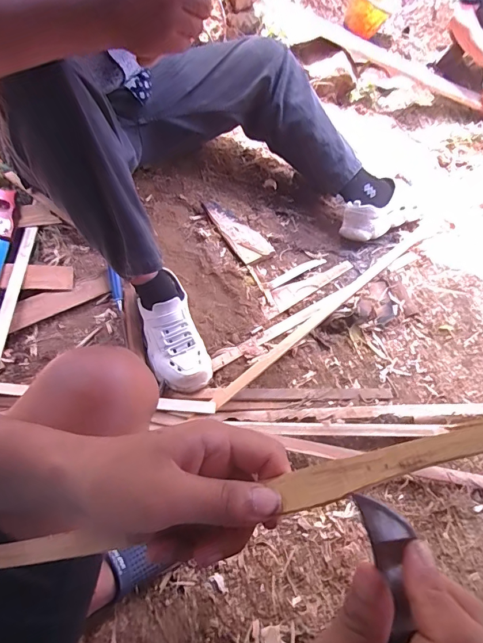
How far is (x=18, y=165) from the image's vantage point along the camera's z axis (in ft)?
2.756

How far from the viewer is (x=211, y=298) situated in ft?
2.972

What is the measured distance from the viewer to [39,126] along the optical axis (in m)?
0.601

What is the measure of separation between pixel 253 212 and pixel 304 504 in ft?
3.036

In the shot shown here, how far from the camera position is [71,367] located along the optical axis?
34.7 cm

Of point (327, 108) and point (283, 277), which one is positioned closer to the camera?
point (283, 277)

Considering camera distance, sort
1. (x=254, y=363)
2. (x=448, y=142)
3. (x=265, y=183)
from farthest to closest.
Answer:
(x=448, y=142) → (x=265, y=183) → (x=254, y=363)

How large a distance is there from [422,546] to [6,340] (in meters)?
0.846

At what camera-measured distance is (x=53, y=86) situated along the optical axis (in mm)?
559

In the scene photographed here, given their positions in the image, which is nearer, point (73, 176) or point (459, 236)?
point (73, 176)

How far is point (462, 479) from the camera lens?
698mm

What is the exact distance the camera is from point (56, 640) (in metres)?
0.348

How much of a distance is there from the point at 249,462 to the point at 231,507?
0.027m

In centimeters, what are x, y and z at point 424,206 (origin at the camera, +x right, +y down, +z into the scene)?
(47.6, -29.6, 110.7)

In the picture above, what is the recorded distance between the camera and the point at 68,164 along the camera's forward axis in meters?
0.657

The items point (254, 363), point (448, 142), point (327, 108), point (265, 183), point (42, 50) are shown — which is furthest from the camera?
point (448, 142)

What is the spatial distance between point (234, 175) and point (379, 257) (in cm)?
42.5

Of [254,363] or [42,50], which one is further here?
[254,363]

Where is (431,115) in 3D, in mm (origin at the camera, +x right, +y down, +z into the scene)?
(797, -862, 1815)

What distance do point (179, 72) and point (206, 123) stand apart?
0.381ft

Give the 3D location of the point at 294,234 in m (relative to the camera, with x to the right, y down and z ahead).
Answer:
(0.131, -0.213, 1.041)

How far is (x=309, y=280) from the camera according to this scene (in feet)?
3.107

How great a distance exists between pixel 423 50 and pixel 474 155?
3.311 ft
